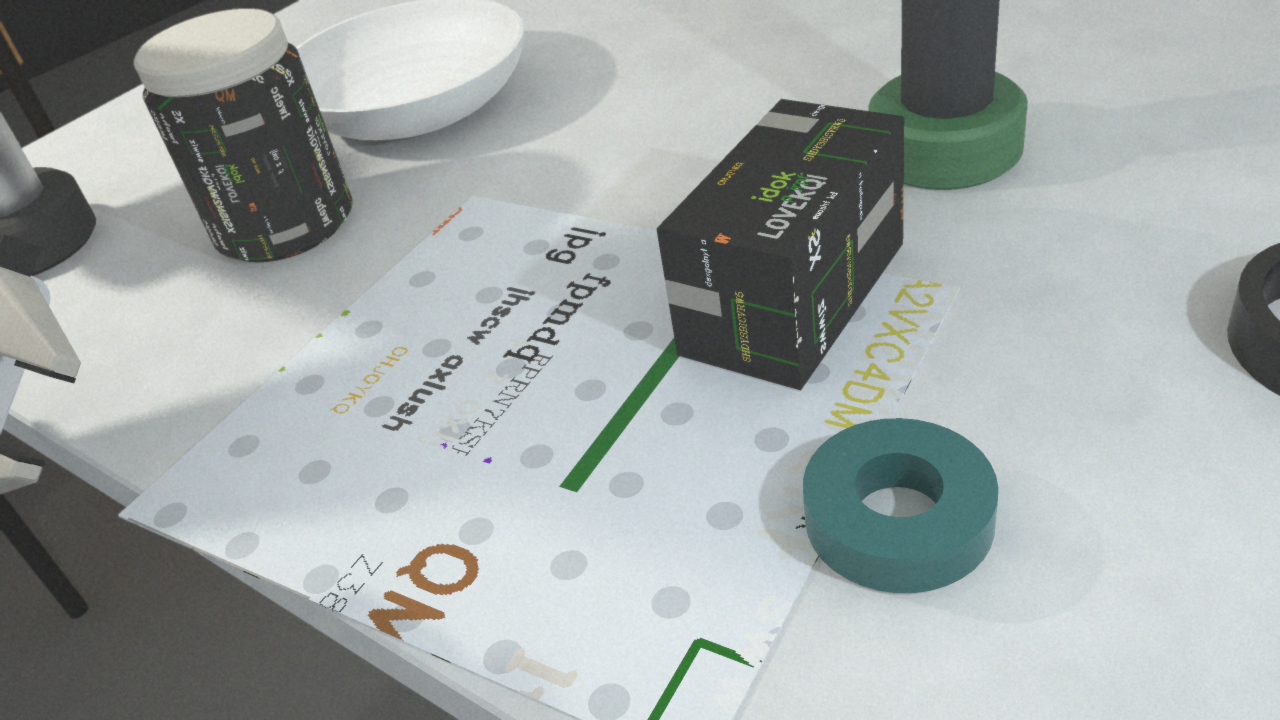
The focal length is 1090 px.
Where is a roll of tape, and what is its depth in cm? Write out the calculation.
Pixel: (900, 542)
Opposite edges: (804, 505), (996, 505)
Apparent size = 996 − 804 = 192 px
Physical size ≈ 6.8 cm
Distance = focal length × physical size / apparent size = 1090 × 6.8 / 192 = 38.6 cm
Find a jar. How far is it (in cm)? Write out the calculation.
Pixel: (245, 134)
Opposite edges: (197, 17), (292, 256)
Apparent size = √((292 − 197)² + (256 − 17)²) = 257 px
Physical size ≈ 13.7 cm
Distance = focal length × physical size / apparent size = 1090 × 13.7 / 257 = 58.1 cm
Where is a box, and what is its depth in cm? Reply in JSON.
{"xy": [785, 240], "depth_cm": 43.7}
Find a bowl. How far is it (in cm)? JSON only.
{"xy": [411, 66], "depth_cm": 78.6}
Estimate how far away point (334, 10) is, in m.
0.920
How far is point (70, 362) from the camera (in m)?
0.346
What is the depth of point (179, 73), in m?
0.548
